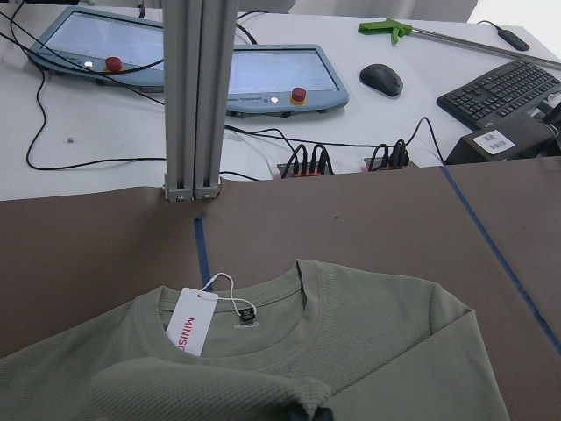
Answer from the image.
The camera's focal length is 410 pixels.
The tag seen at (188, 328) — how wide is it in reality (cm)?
It's about 4.0 centimeters across.
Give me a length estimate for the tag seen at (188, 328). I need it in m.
It measures roughly 0.065 meters.
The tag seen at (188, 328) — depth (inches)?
Roughly 16.6 inches.
